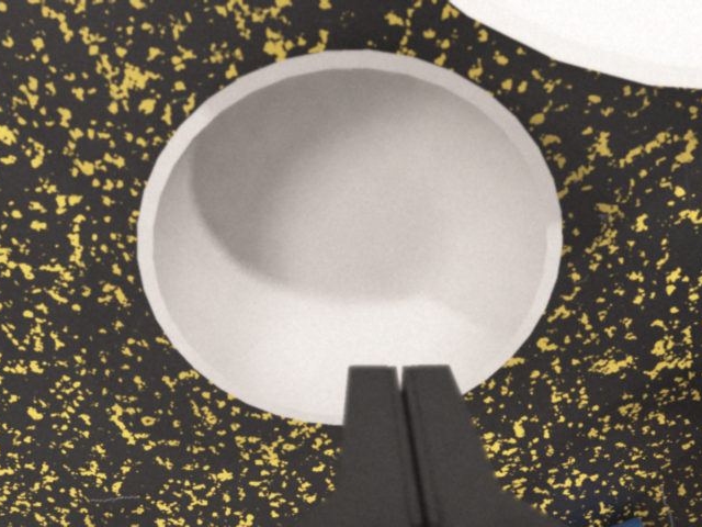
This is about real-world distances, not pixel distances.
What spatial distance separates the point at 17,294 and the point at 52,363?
2.2 centimetres

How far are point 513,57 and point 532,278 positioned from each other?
0.154 ft

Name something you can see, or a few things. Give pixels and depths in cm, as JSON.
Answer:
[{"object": "bowl", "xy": [347, 230], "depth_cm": 14.8}]

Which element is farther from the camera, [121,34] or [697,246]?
[697,246]

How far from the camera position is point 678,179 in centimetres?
14.9

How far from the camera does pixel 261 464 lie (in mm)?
190

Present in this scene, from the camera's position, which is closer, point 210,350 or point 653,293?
point 210,350

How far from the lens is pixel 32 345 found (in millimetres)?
166

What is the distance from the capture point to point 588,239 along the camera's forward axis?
0.156m

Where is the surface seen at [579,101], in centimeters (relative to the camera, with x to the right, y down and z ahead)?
(5.0, -3.6, 13.9)

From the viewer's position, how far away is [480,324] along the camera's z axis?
0.147 metres

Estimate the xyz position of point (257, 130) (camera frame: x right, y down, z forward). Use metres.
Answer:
(-0.019, -0.028, 0.131)

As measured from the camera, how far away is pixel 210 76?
134mm

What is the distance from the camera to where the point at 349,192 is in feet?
0.471

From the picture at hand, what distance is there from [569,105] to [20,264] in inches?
5.31

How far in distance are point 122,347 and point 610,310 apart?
129 millimetres

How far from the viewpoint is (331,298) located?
0.157m
